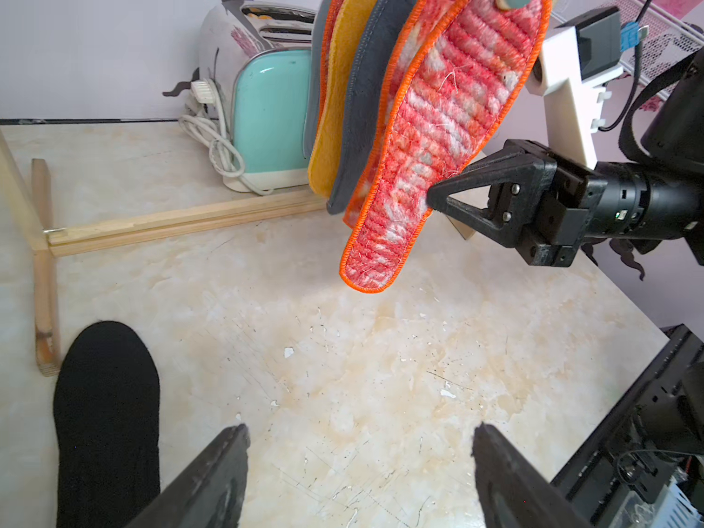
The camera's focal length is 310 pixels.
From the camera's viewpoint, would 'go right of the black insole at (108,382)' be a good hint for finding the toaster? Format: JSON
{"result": "yes"}
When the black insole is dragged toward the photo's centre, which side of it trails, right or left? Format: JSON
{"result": "left"}
